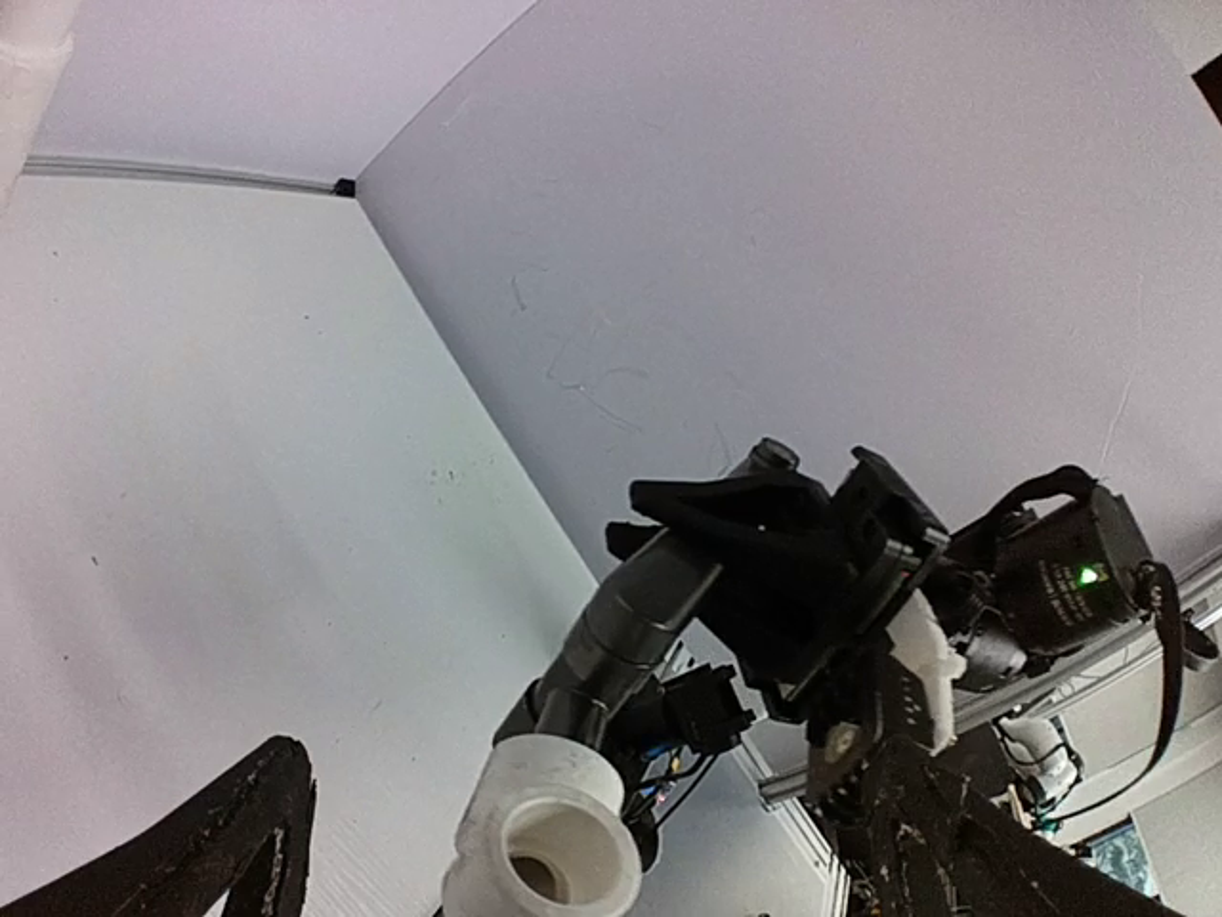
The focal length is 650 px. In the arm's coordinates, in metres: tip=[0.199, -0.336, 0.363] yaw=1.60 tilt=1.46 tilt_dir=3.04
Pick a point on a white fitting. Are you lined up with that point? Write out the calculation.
White fitting: at (545, 849)
Going straight down, the gripper lands at: (106, 886)
Gap right in the image ≈ 0.028 m
Gap up in the image ≈ 0.003 m
Image right, in the arm's axes = (cos(yaw), sin(yaw)) = (cos(1.60), sin(1.60)) = (-0.029, 1.000)
Image up, in the arm's axes = (-sin(yaw), cos(yaw)) = (-1.000, -0.029)
Move = gap right · image right + gap up · image up = 0.028 · (-0.029, 1.000) + 0.003 · (-1.000, -0.029) = (-0.004, 0.028) m
Goal = tip + move = (0.199, -0.336) + (-0.004, 0.028) = (0.195, -0.308) m
Distance to move = √((-0.004)² + 0.028²) = 0.028 m
Lined up (within 0.02 m)? 0.028 ≥ 0.02, so no
